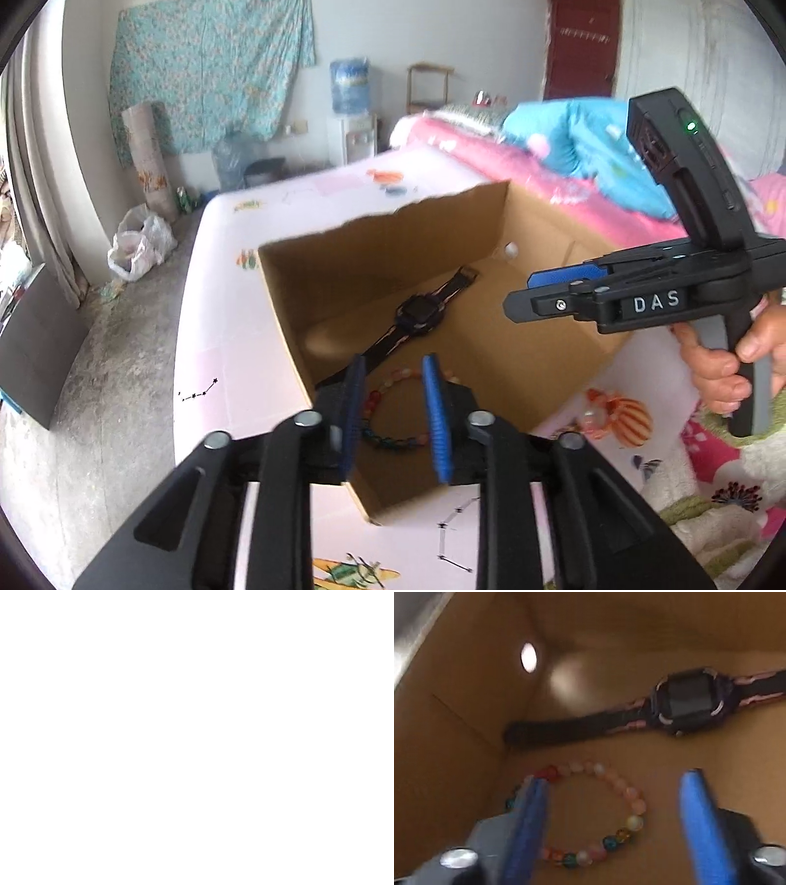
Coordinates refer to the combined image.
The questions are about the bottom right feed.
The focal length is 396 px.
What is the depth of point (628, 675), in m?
0.299
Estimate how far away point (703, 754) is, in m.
0.246
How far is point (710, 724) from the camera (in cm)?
24.8
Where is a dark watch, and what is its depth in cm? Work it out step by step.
Position in the image: (684, 700)
Endpoints: (665, 678), (678, 736)
Span in pixels = √((678 − 665)² + (736 − 678)²) = 59 px
True span ≈ 4.1 cm
Distance = focal length × true span ÷ span in pixels = 396 × 4.1 ÷ 59 = 27.5 cm
